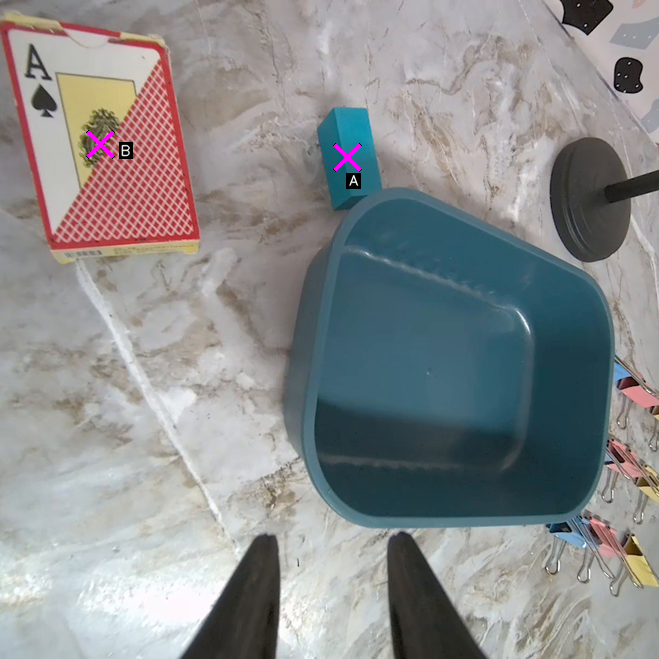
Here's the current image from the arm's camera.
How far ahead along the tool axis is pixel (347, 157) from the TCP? 18.6 centimeters
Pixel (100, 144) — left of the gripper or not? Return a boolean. True
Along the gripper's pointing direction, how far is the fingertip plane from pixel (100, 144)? 12.9 centimeters
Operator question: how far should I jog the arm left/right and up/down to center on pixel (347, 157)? 0.8 centimeters to the right; 8.0 centimeters up
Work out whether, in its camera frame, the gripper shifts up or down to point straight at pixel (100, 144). Up
